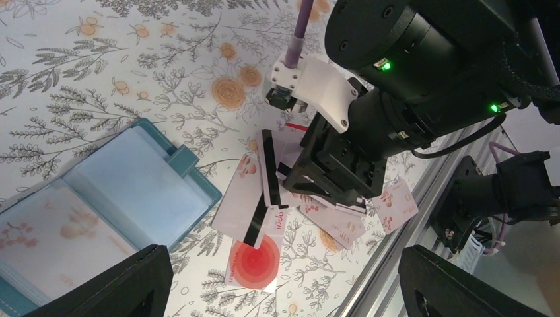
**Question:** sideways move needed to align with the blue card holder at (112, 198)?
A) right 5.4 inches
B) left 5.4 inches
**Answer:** B

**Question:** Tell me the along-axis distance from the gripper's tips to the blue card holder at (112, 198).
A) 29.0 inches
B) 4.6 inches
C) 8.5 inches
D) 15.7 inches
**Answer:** B

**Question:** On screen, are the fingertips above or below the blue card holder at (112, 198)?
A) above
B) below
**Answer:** B

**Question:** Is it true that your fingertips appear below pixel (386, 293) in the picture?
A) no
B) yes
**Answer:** A

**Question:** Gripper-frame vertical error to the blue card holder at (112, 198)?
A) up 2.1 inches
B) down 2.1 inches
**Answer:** B

